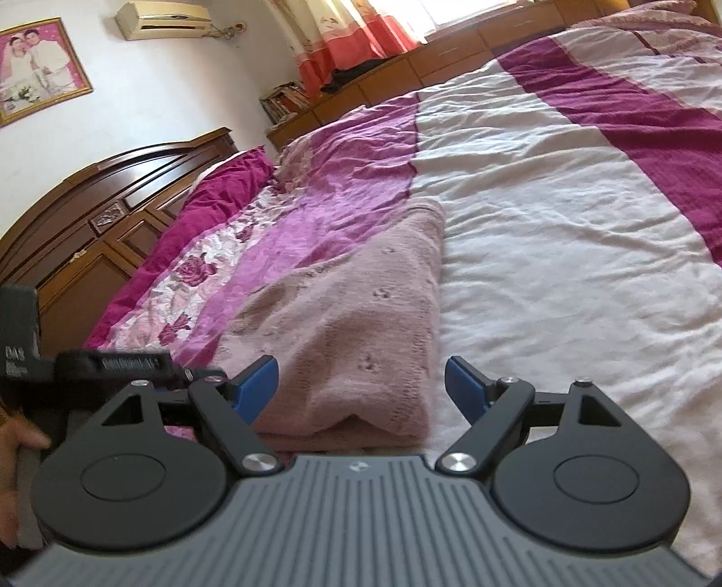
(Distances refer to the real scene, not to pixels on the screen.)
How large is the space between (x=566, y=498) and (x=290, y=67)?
9.962ft

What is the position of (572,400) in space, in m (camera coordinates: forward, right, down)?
(0.075, 0.058, 0.033)

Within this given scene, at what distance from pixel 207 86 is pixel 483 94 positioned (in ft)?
6.92

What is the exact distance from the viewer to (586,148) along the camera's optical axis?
1.046 ft

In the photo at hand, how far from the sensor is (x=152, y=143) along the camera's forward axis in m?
1.44

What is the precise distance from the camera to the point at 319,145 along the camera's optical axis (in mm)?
1162

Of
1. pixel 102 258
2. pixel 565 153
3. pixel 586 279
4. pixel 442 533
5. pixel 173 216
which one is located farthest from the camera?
pixel 173 216

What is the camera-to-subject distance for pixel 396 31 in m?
1.97

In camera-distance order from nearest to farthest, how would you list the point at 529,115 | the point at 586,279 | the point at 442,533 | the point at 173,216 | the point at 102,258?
the point at 442,533, the point at 586,279, the point at 529,115, the point at 102,258, the point at 173,216

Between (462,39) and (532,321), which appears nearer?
(532,321)

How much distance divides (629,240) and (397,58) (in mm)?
2310

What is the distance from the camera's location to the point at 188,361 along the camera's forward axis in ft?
1.51

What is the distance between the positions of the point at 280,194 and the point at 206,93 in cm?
146.0

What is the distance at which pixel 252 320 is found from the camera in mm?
357

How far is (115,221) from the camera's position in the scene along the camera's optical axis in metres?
1.15

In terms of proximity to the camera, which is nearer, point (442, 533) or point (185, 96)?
point (442, 533)

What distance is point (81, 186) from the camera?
1.01 m

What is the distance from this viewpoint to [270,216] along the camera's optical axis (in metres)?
1.03

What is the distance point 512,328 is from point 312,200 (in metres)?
0.74

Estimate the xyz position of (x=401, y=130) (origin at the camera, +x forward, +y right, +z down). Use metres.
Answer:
(0.824, 0.108, -0.400)

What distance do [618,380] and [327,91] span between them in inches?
100.46

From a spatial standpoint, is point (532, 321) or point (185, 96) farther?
point (185, 96)

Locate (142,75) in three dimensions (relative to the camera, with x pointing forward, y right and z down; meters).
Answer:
(1.428, -1.316, -1.248)
